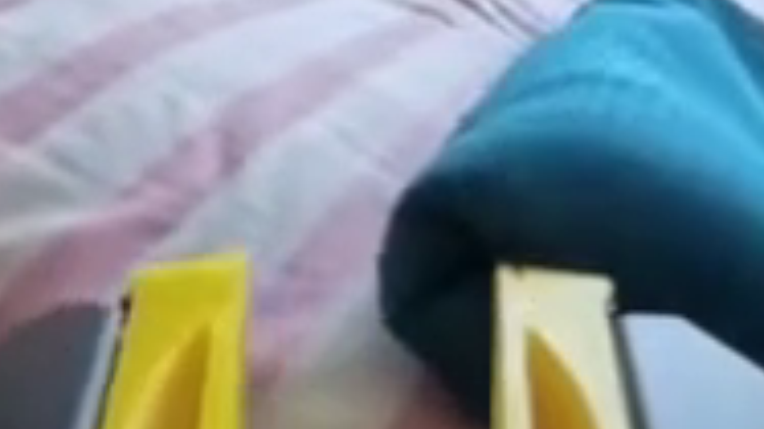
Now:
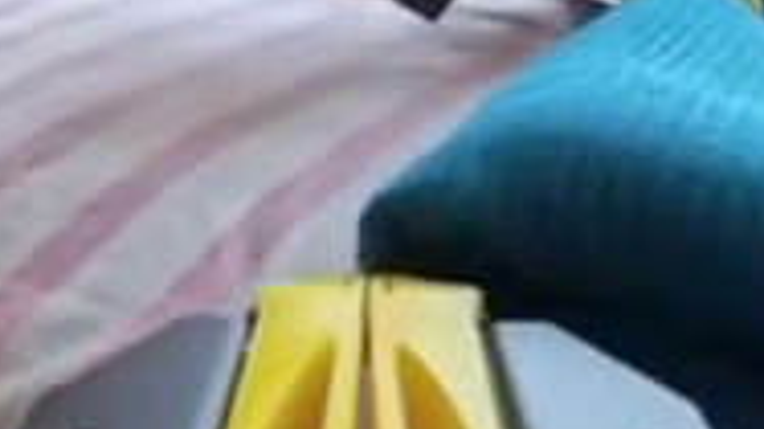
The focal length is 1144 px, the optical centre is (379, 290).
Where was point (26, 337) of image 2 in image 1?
out of view
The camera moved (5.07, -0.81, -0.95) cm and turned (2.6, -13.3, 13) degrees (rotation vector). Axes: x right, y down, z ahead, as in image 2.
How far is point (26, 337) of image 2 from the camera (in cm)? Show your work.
In image 1: out of view, so can't triangulate
Depth ≈ 24.8 cm
